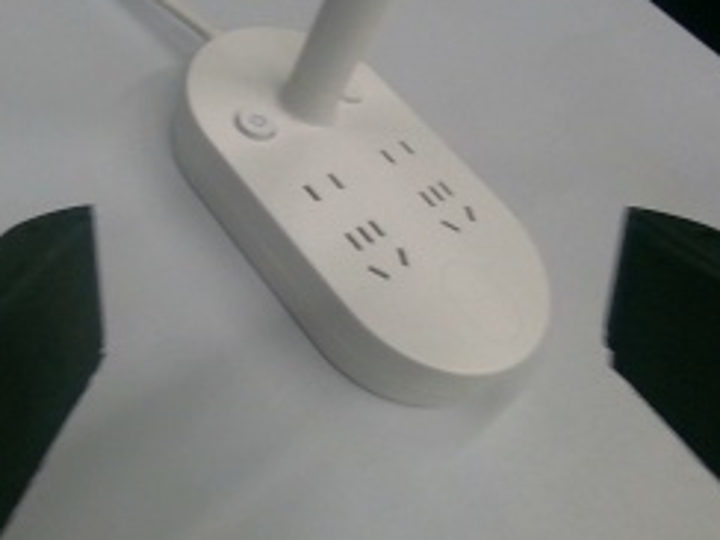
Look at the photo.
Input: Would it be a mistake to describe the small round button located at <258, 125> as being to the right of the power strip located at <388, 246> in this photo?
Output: yes
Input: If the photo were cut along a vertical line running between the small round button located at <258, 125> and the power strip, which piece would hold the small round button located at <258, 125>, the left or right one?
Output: left
